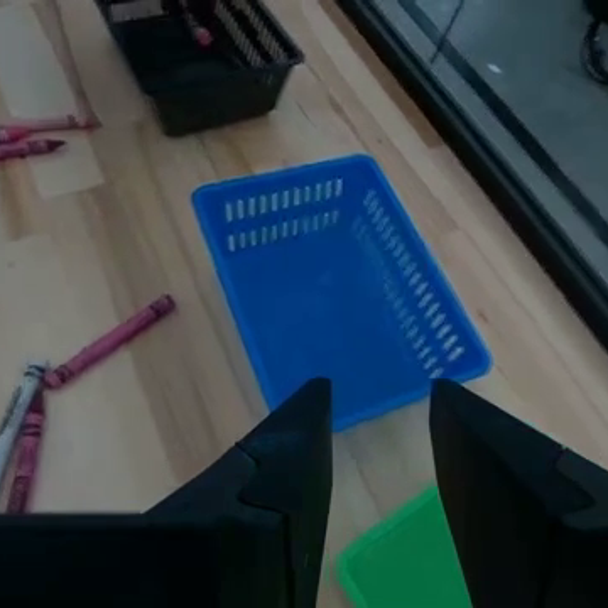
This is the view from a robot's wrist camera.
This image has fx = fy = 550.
Query: Should the gripper move to the right or to the left in order to pull away from the black basket at column 203, row 61?
Result: Right.
Query: Someone wants to drag the green basket at column 401, row 558 to the black basket at column 203, row 61. Do they drag it right or left in the picture?
Result: Left.
Query: I need the image direction: is the green basket at column 401, row 558 up or down from the black basket at column 203, row 61 in this shot?
Result: Down.
